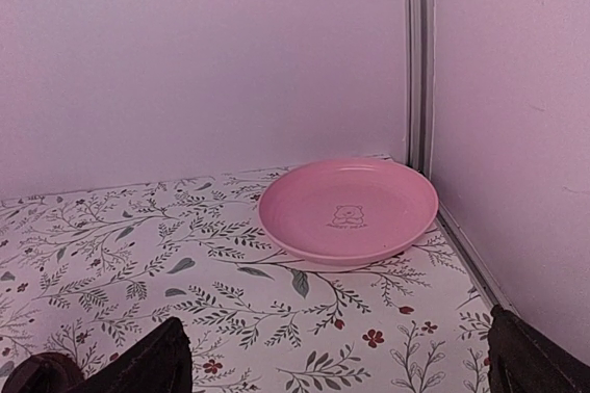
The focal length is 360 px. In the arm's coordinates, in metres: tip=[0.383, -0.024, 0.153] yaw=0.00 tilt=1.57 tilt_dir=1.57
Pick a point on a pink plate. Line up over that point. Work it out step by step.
Pink plate: pixel (349, 210)
Spot straight below the gripper: below the image
Error right in the image ≈ 0.007 m
Error up in the image ≈ 0.278 m
Image right, in the arm's axes = (cos(yaw), sin(yaw)) = (cos(0.00), sin(0.00)) = (1.000, 0.000)
Image up, in the arm's axes = (-sin(yaw), cos(yaw)) = (0.000, 1.000)
Move = error right × image right + error up × image up = 0.007 × (1.000, 0.000) + 0.278 × (0.000, 1.000) = (0.007, 0.278) m
Target = tip + move = (0.383, -0.024) + (0.007, 0.278) = (0.390, 0.254) m
Distance to move = √(0.007² + 0.278²) = 0.278 m
Lined up before moving (within 0.02 m)? 0.278 ≥ 0.02, so no
